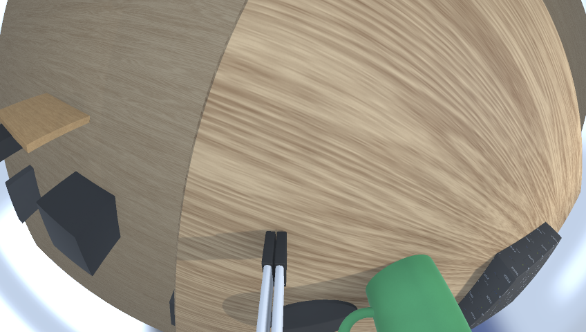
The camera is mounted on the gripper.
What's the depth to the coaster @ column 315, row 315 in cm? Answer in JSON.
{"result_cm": 18.1}
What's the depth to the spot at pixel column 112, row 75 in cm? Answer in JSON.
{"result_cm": 87.1}
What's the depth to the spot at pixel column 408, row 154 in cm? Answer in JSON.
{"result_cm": 11.0}
